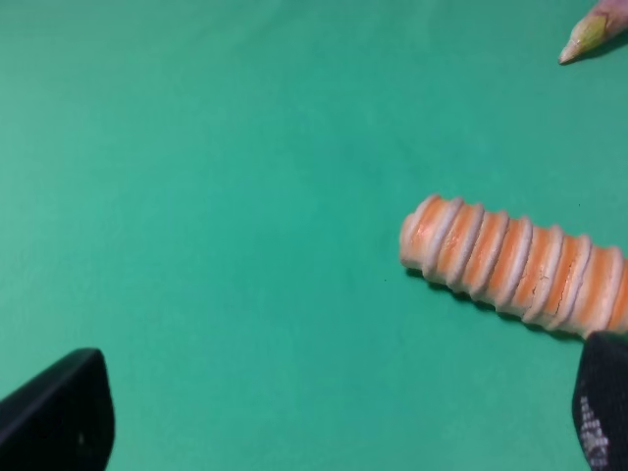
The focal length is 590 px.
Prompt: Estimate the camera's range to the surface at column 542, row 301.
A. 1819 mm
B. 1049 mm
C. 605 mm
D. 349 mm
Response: D

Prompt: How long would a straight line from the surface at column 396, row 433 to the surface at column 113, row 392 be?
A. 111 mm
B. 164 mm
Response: B

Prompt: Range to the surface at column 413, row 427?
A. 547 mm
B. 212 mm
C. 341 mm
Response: C

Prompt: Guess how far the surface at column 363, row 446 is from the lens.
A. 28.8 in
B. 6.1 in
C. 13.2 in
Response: C

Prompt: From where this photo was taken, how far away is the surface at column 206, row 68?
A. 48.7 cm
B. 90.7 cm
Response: A

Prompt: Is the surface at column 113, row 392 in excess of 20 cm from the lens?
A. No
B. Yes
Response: B

